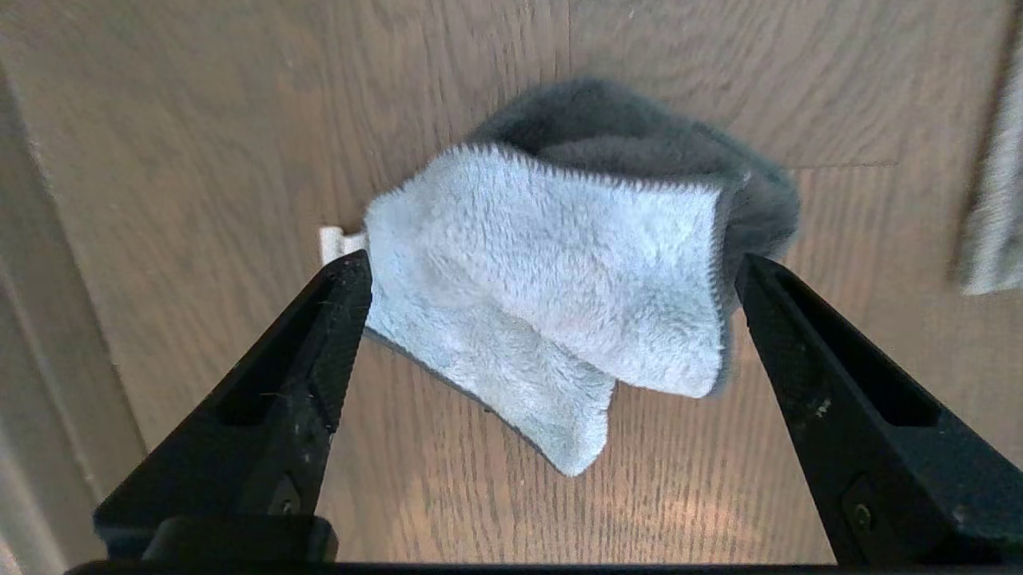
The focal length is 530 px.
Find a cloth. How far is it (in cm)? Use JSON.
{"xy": [551, 295], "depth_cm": 15.9}
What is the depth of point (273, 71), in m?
0.203
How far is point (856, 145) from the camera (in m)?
0.194
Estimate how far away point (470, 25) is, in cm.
19.0
